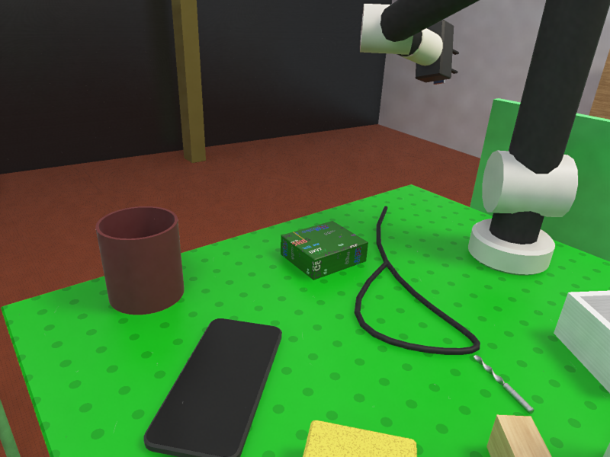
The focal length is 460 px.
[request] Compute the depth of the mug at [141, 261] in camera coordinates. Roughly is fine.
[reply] Approximately 45 cm
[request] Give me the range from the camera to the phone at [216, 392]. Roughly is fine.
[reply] Approximately 38 cm
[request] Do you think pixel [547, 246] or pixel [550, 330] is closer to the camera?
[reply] Pixel [550, 330]
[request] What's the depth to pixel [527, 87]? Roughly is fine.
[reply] Approximately 52 cm
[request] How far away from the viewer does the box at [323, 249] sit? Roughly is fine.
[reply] Approximately 56 cm
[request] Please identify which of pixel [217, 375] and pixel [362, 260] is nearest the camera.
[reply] Pixel [217, 375]
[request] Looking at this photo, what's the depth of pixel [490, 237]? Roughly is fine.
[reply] Approximately 59 cm
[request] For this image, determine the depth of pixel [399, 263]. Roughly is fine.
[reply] Approximately 59 cm
